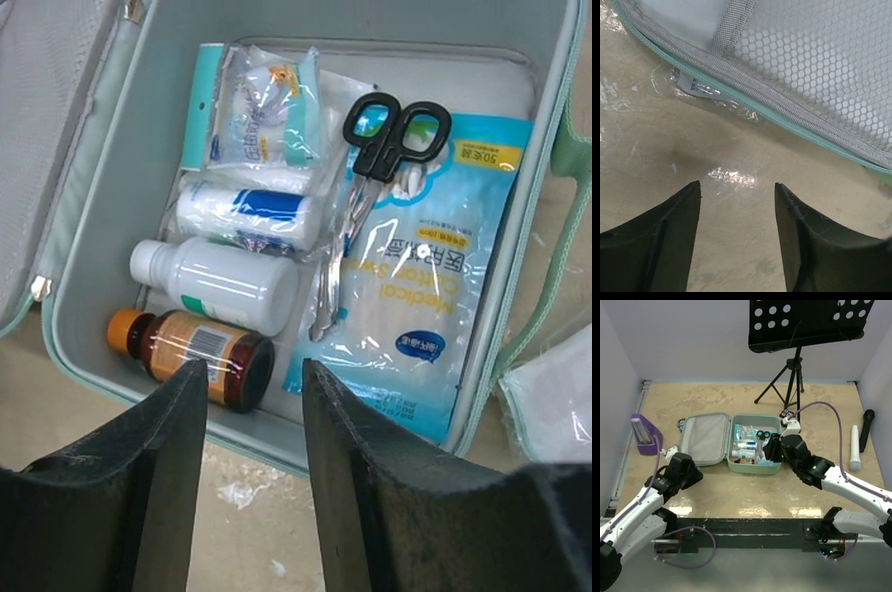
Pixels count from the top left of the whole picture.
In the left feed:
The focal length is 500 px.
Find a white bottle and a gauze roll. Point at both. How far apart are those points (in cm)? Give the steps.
White bottle: at (215, 280), depth ~ 27.6 cm
Gauze roll: at (246, 212), depth ~ 27.9 cm
Gap in the image plane ~ 4.1 cm
Depth gap = 27.9 - 27.6 = 0.3 cm
Total distance = sqrt(gap in the image plane**2 + depth gap**2) = sqrt(4.1**2 + 0.3**2) = 4.1 cm
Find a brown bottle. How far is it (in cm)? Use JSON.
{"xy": [184, 342], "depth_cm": 27.6}
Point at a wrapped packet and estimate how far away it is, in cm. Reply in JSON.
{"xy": [588, 381], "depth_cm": 20.8}
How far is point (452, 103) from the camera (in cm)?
28.9
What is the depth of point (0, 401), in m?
0.385
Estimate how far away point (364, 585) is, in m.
0.070
